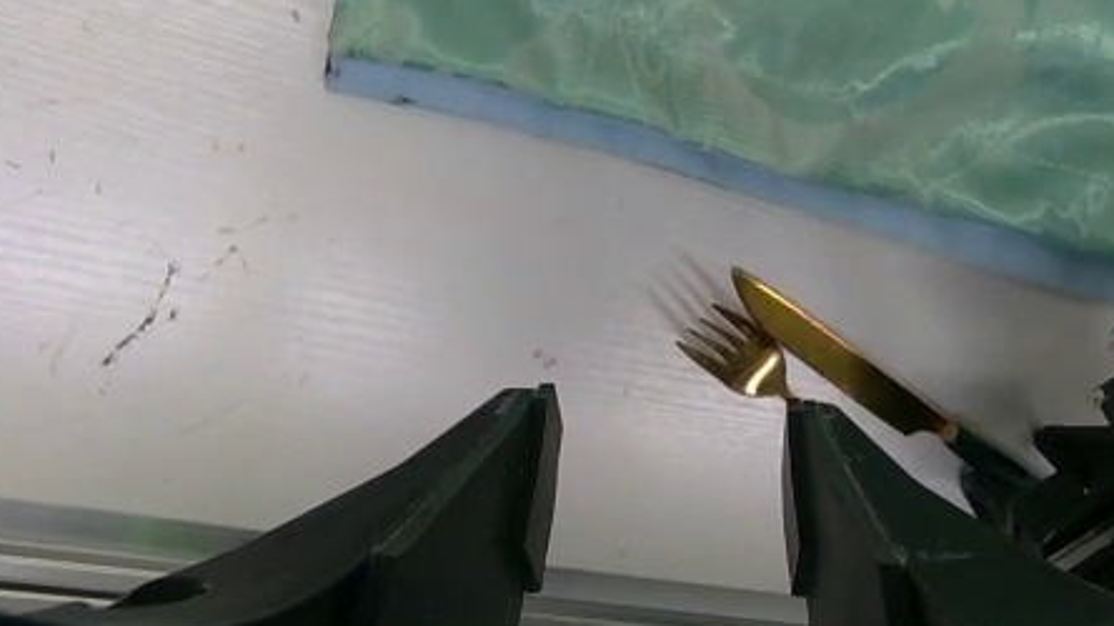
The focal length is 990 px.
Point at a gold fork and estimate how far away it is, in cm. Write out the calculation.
Location: (734, 349)
Edges: (724, 384), (764, 330)
Size in the image = sqrt((764 - 724)^2 + (384 - 330)^2) = 67 px
Physical size ≈ 2.5 cm
Depth = focal length * physical size / size in the image = 990 * 2.5 / 67 = 36.9 cm
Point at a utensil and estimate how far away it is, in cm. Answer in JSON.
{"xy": [794, 329], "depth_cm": 35.7}
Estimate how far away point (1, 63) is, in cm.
26.2
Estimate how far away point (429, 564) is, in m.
0.094
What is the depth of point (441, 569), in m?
0.099
